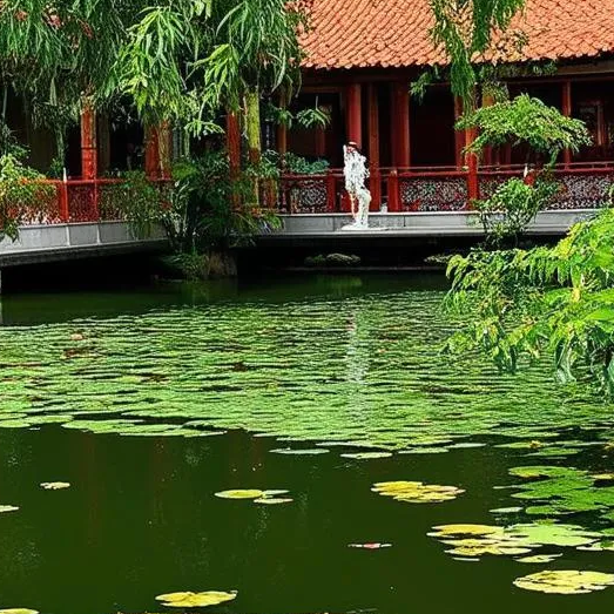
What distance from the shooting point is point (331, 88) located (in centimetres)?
2291

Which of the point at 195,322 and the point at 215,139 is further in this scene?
the point at 215,139

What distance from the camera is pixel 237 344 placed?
11519 millimetres

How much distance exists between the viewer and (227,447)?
727 centimetres

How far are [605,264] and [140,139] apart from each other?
19.3m

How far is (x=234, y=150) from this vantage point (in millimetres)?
21104

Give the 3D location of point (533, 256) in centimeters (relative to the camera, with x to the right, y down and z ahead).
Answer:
(88, -20, 671)

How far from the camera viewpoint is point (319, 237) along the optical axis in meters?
20.4

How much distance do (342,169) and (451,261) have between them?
13943mm

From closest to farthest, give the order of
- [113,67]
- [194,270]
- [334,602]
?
[334,602]
[113,67]
[194,270]

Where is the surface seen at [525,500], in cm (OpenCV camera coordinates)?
(76, 67, 595)

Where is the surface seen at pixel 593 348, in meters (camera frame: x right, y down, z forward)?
(0.91, 0.13, 5.48)

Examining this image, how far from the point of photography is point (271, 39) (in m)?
8.79

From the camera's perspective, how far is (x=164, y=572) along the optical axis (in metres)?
5.08

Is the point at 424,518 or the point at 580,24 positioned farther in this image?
the point at 580,24

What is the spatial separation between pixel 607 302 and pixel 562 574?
808mm

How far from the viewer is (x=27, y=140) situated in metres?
23.2

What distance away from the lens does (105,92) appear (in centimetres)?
906

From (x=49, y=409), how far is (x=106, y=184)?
36.0ft

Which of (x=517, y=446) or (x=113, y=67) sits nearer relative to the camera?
(x=517, y=446)

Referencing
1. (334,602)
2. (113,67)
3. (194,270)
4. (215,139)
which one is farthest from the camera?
(215,139)

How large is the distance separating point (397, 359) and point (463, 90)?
2250 millimetres

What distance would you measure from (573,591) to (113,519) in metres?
1.84
